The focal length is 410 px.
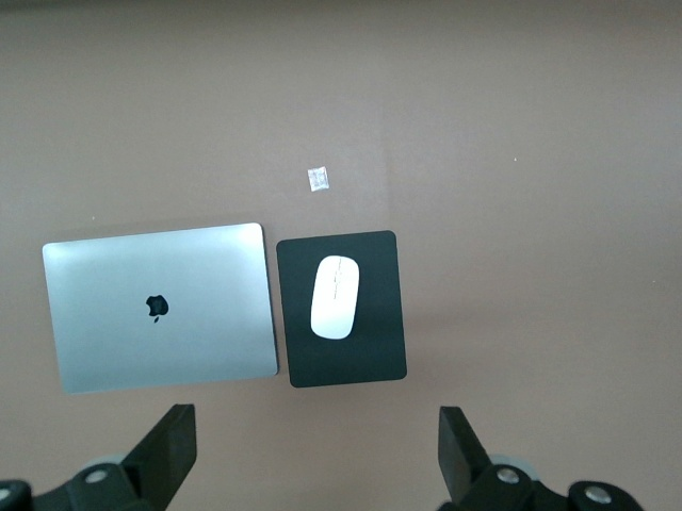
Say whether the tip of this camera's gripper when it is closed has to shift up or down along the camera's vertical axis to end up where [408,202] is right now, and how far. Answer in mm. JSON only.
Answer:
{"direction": "up", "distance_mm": 139}

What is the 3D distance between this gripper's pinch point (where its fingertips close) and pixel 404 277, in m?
0.410

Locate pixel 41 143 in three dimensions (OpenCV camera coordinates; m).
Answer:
(-0.413, -0.160, 0.558)

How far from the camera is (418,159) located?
55.0 cm

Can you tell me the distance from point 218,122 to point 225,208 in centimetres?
11.4

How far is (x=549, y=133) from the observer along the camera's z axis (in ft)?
1.783

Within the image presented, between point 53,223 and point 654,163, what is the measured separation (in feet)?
2.684

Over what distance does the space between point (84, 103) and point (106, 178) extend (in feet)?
0.338

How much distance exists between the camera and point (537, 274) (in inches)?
21.99

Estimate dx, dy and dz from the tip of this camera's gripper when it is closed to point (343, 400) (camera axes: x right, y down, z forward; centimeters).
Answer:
(0.9, 13.5, 41.3)

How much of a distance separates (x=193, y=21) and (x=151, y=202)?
0.246 meters

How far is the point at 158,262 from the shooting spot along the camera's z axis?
0.559 m

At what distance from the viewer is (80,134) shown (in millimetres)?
556

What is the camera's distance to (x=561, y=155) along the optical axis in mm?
546

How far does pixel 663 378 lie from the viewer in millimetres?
566

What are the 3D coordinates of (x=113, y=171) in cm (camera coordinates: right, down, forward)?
(-31.5, -12.0, 55.9)

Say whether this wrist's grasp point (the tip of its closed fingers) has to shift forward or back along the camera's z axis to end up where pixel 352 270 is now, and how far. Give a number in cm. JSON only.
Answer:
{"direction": "forward", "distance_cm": 39.2}

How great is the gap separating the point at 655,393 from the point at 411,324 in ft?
1.158

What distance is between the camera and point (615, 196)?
0.548 metres

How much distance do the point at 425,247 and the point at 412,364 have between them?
6.42 inches

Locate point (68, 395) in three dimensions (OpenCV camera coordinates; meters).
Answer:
(-0.393, 0.193, 0.584)

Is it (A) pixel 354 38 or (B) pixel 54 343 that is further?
(B) pixel 54 343

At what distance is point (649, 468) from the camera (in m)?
0.576

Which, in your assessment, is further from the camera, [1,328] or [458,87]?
[1,328]
